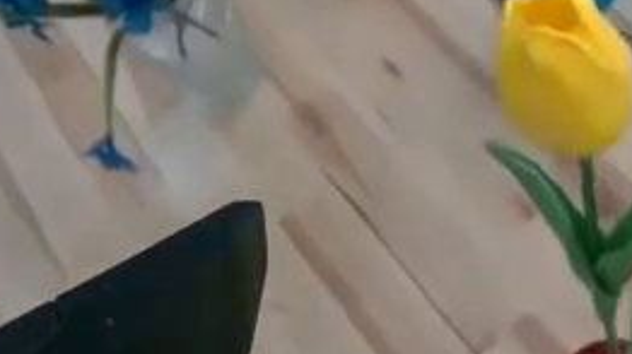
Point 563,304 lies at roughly 45.3 cm from the camera.
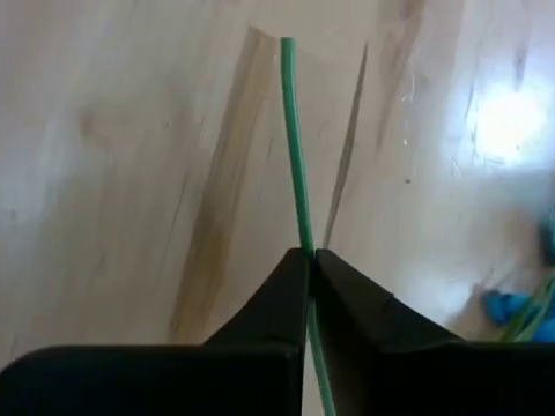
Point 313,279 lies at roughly 9.4 cm from the camera.
